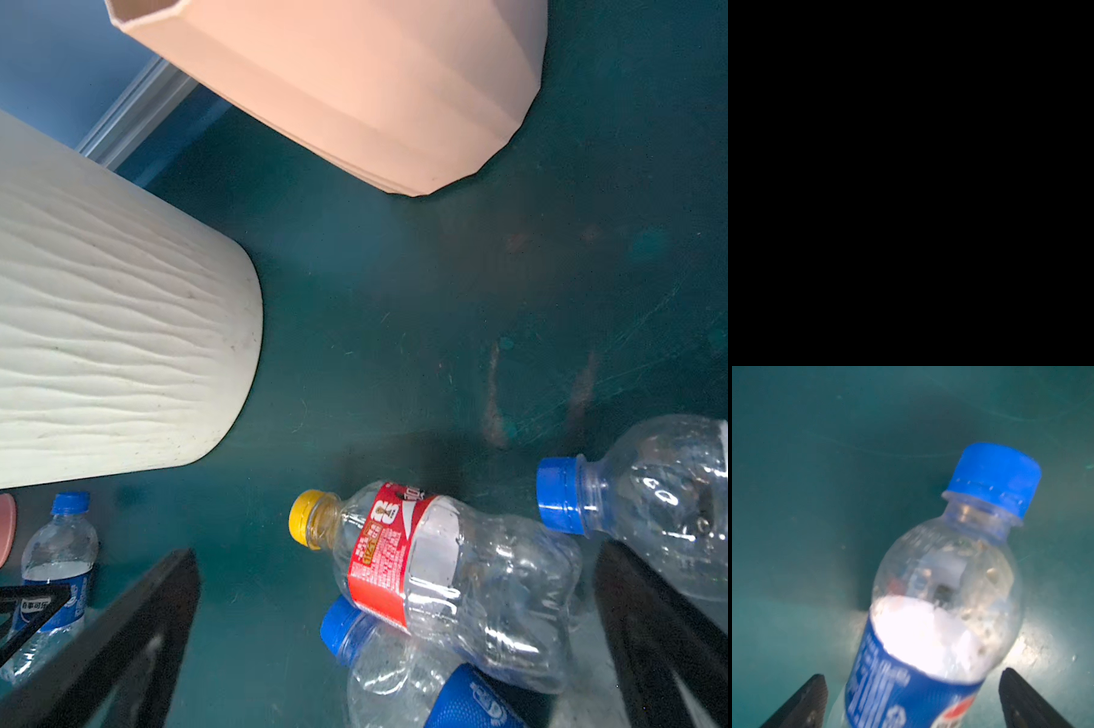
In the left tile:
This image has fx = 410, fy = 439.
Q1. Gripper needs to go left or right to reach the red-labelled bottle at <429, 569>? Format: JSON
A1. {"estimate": "right"}

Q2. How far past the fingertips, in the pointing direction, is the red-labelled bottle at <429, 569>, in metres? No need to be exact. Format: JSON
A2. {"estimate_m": 0.06}

